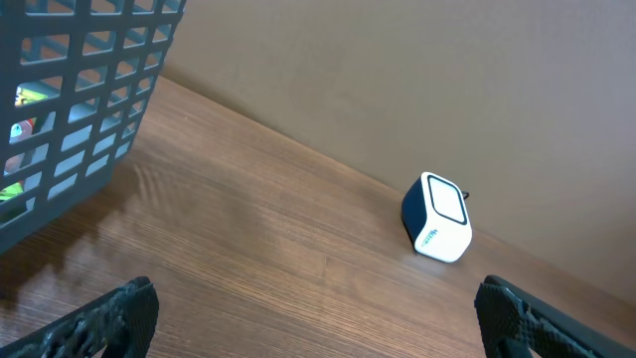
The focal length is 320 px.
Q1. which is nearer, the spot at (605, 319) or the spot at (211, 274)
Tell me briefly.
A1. Pretty sure it's the spot at (211, 274).

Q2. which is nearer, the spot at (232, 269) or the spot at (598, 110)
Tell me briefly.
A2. Pretty sure it's the spot at (232, 269).

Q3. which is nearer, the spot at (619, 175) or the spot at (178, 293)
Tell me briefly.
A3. Pretty sure it's the spot at (178, 293).

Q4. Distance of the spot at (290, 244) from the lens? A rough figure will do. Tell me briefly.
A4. 38 cm from the camera.

